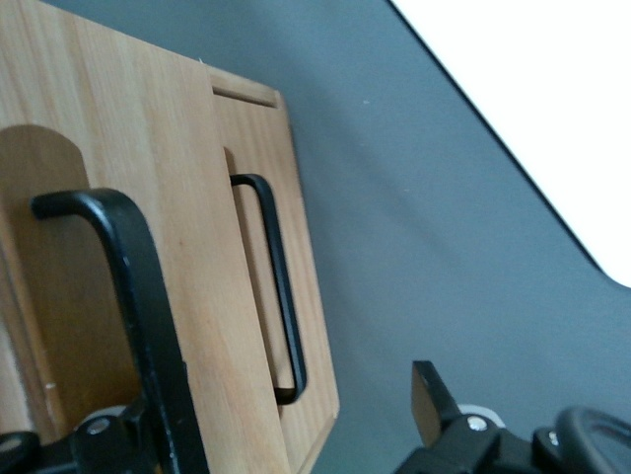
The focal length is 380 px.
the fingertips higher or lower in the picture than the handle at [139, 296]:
lower
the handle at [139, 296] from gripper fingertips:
3 inches
